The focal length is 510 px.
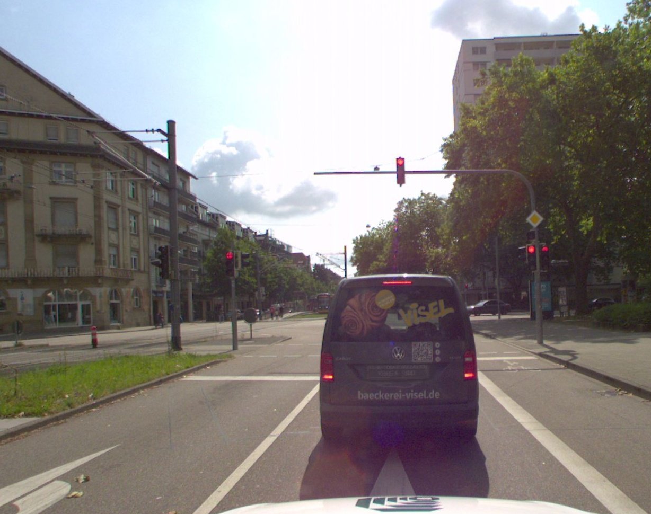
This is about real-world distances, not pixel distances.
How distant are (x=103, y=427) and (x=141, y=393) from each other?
2414mm

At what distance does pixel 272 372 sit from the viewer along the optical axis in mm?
11152

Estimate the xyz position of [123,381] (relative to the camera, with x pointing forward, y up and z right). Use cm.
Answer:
(954, -222, -351)

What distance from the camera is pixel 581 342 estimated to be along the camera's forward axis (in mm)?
14856

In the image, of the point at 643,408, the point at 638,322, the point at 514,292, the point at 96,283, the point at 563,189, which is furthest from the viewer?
the point at 514,292

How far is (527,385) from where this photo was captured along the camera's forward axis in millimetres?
8690

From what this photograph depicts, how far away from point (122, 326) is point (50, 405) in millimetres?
46399

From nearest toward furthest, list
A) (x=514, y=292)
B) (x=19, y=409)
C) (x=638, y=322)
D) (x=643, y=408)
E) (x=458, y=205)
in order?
(x=643, y=408) < (x=19, y=409) < (x=638, y=322) < (x=458, y=205) < (x=514, y=292)

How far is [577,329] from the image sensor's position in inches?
767

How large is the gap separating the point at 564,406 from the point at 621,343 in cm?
822

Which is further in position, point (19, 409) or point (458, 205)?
point (458, 205)

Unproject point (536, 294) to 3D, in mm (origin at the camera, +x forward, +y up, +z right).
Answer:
(29178, -2220, 12700)

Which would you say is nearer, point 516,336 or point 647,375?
point 647,375

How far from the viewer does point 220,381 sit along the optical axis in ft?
33.2

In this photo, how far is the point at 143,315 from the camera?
55.0 metres

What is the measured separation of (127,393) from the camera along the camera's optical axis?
28.7 feet

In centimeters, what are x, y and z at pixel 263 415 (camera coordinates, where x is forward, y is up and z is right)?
(701, -214, -80)

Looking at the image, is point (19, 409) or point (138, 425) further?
point (19, 409)

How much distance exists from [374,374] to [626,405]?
160 inches

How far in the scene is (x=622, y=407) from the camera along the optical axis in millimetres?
6547

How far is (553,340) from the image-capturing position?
16052mm

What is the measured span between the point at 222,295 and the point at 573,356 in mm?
69712

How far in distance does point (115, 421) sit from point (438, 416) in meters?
4.43
